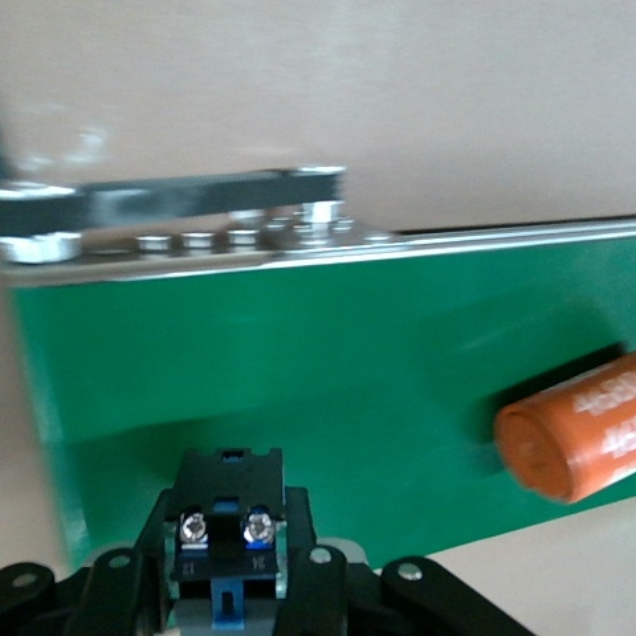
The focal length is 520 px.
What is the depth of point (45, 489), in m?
0.250
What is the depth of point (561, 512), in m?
0.262
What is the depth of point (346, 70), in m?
0.219
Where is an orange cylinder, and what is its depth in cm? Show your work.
Position in the image: (594, 429)
Opposite edges: (581, 375), (625, 476)
Size in the image = sqrt((625 - 581)^2 + (476 - 375)^2) = 110 px
True size ≈ 4.3 cm
Distance = focal length * true size / size in the image = 520 * 4.3 / 110 = 20.3 cm
